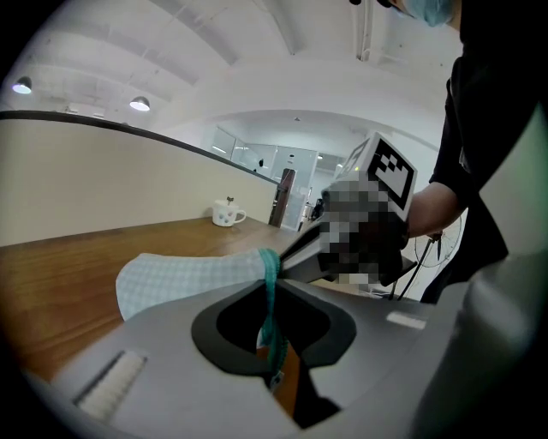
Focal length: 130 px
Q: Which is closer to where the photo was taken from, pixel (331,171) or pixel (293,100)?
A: pixel (293,100)
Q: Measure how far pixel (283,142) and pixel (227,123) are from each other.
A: approx. 1.88 m
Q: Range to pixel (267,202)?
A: approx. 1.12 m
